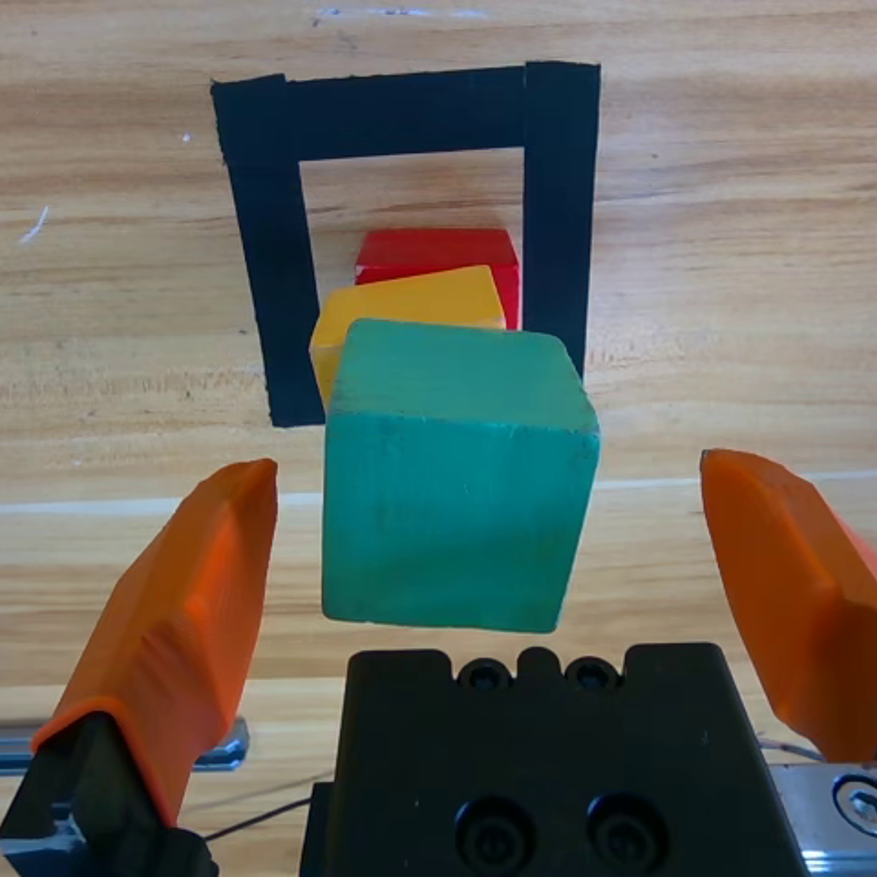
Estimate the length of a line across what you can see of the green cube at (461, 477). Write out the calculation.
True span ≈ 3.8 cm
Opposite edges: (326, 468), (592, 487)
Span in the image = √((592 − 326)² + (487 − 468)²) = 267 px
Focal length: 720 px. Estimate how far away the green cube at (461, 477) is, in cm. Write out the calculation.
Depth = focal length × true span / span in the image = 720 × 3.8 / 267 = 10.2 cm
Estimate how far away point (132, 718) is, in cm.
8.3
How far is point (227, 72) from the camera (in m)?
0.187
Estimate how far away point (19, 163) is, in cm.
19.8
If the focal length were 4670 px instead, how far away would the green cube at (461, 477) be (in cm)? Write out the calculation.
Depth = focal length × true span / span in the image = 4670 × 3.8 / 267 = 66.5 cm
